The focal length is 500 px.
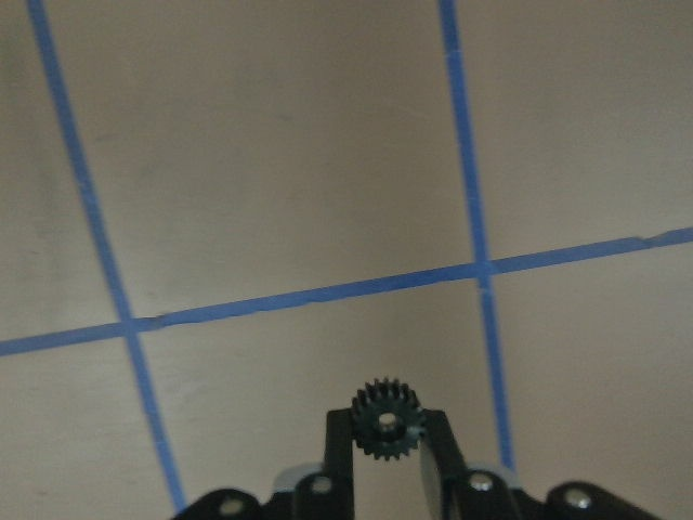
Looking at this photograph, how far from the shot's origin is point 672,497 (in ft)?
1.241

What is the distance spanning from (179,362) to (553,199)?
0.886ft

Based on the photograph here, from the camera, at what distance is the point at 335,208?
32.2cm

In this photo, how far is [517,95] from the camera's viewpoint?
1.025ft

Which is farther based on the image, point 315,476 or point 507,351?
point 507,351

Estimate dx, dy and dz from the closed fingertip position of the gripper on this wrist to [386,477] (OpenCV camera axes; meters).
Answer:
(0.015, 0.099, 0.204)

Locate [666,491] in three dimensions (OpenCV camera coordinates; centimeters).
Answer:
(24.0, 17.4, 37.7)

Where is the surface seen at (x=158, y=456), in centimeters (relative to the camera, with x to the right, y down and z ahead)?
(-13.3, 13.8, 35.3)

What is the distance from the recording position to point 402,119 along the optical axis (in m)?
0.313

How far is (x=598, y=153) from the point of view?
0.322 m

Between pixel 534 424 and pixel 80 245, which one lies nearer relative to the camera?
pixel 80 245

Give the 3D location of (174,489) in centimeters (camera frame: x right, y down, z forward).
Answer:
(-12.4, 16.4, 35.9)

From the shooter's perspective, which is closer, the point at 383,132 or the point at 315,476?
the point at 315,476

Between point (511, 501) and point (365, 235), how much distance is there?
0.232 m

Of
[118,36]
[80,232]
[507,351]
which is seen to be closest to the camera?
[118,36]

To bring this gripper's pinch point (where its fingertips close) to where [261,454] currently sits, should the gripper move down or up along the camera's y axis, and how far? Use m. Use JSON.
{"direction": "down", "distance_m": 0.080}

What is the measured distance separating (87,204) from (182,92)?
0.092 meters

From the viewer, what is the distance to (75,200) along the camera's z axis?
31.5 cm

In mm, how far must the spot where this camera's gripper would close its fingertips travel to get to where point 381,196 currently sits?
189

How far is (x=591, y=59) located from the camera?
31.0 centimetres

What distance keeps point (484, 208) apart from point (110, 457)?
308mm

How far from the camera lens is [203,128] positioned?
309 millimetres

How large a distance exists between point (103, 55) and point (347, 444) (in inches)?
10.92

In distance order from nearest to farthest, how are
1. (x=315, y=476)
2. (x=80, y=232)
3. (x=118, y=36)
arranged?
1. (x=315, y=476)
2. (x=118, y=36)
3. (x=80, y=232)

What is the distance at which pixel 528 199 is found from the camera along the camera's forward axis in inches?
12.84

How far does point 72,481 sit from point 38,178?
0.696 feet

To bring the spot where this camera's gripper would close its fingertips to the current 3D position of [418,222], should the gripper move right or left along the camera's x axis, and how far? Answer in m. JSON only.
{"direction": "right", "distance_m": 0.033}
